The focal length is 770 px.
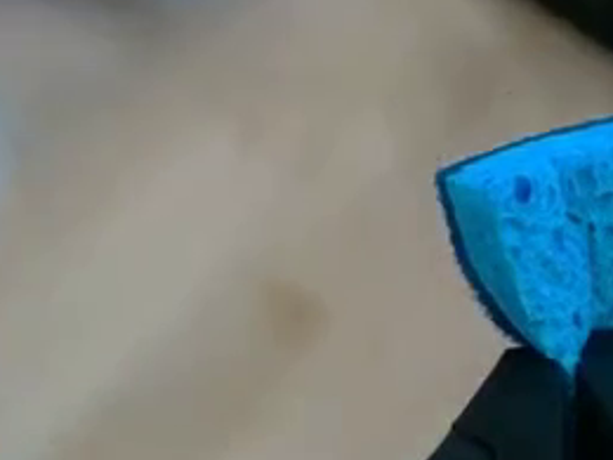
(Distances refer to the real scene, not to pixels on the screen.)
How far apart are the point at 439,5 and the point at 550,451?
16.65 inches

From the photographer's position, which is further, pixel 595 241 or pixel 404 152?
pixel 404 152

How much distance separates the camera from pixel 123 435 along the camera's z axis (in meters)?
0.277

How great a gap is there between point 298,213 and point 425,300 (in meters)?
0.068

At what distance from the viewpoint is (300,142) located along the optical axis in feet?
1.210

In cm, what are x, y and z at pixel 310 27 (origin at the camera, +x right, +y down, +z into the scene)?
(0.3, -10.8, 41.7)

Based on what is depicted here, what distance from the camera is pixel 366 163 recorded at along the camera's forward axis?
372mm

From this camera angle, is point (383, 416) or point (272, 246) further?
point (272, 246)

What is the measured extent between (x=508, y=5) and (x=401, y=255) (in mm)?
221

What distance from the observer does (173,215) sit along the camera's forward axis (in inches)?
13.03

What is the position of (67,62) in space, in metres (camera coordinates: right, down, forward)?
(-0.101, -0.073, 0.364)

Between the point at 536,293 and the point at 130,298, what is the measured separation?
0.233m

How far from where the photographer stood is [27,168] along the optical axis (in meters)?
0.328

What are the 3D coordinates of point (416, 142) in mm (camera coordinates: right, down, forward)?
(56, -44, 387)

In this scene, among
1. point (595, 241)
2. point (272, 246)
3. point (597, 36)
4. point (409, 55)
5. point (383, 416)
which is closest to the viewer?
point (595, 241)

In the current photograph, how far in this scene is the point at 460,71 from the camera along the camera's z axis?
427 mm

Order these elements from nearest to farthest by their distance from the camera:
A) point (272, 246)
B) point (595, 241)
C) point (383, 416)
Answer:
point (595, 241), point (383, 416), point (272, 246)

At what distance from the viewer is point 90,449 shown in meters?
0.272

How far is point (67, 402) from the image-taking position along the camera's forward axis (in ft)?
0.916

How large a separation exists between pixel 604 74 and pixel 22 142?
0.331 meters

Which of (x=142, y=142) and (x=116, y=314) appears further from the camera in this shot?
(x=142, y=142)

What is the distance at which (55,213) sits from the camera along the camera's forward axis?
320 mm
